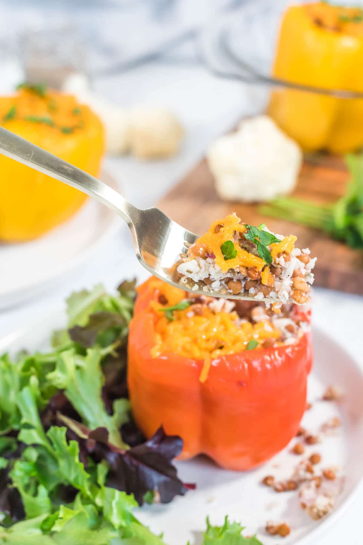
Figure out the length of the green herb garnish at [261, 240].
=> close to 2 centimetres
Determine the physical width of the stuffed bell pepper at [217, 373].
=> 9 centimetres, roughly.
